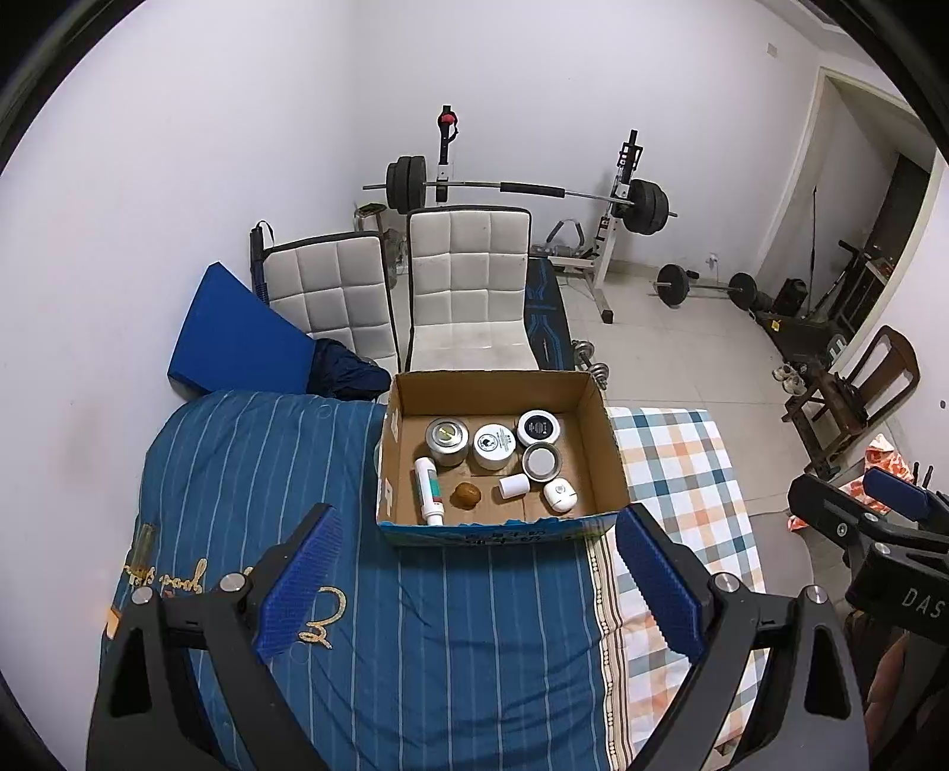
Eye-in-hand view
Q1. Where in the image can you see a white-lidded jar?
A1. (493, 445)

Q2. Give a pixel on a black-lidded jar, and its distance along the optical axis in centimeters.
A2. (538, 426), 61.1 centimetres

Q3. Where in the image do you see the blue striped cover, and how far from the camera (in centimeters)?
A3. (249, 474), 52.8 centimetres

Q4. Give a pixel on a grey-lidded tin, and its distance along the optical axis in centimeters.
A4. (541, 461), 56.3 centimetres

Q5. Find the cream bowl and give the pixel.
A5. I can't answer that: there isn't a cream bowl in the photo.

